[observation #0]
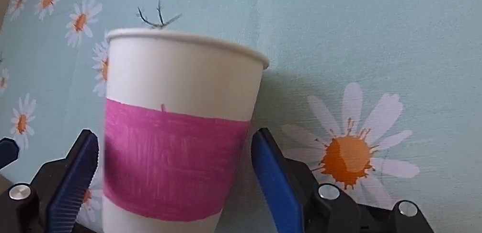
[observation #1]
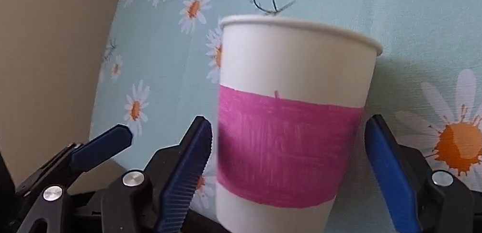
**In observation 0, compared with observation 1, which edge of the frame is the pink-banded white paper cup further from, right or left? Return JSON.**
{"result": "right"}

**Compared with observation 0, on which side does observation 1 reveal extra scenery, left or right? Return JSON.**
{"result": "left"}

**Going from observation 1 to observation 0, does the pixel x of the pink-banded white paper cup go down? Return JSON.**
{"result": "yes"}

